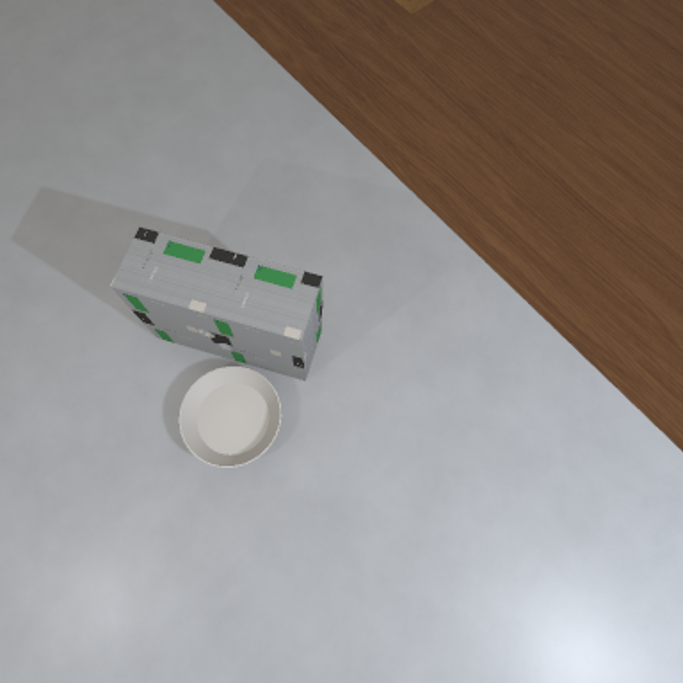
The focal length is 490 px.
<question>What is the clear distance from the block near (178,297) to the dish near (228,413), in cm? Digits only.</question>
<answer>1.1</answer>
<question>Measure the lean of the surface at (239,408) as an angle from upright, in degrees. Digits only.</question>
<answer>90</answer>
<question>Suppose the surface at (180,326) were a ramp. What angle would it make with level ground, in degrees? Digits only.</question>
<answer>90</answer>
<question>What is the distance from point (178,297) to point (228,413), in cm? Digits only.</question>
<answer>16.7</answer>
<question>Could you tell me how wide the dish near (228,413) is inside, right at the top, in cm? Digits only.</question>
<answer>11.4</answer>
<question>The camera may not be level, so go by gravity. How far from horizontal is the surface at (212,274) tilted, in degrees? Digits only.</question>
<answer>0</answer>
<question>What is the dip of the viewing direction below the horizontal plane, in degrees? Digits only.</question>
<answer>70</answer>
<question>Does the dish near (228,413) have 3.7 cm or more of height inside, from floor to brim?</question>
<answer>no</answer>
